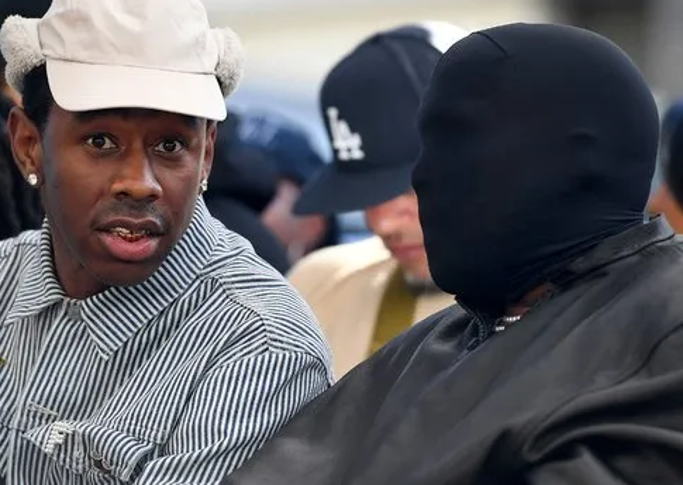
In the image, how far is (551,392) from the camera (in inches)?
171

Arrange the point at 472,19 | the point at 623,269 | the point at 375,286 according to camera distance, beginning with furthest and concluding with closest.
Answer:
1. the point at 472,19
2. the point at 375,286
3. the point at 623,269

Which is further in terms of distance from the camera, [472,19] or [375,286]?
[472,19]

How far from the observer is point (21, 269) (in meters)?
5.91

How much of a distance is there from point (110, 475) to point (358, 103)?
250 centimetres

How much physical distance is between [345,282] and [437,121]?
292cm

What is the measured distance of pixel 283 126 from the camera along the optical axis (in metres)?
11.0

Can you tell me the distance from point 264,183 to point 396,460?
4.30m

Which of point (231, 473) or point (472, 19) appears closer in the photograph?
point (231, 473)

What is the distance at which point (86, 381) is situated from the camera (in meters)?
5.38

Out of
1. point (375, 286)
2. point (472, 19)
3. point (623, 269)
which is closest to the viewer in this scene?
point (623, 269)

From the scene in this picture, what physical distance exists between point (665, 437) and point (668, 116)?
3846 mm

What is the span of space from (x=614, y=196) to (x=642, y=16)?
26.0 m

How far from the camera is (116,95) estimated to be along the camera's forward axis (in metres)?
5.18

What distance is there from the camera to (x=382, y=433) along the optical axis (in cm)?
473

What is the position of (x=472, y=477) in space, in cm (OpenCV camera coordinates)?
(15, 27, 435)

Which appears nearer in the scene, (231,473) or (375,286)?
(231,473)

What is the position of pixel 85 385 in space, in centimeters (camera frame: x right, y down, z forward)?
(-37, 21, 538)

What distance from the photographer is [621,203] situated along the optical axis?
4.67m

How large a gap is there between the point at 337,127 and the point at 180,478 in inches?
110

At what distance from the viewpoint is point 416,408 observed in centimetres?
467

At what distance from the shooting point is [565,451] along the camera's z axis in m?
4.30

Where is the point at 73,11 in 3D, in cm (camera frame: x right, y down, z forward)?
(-38, -33, 534)
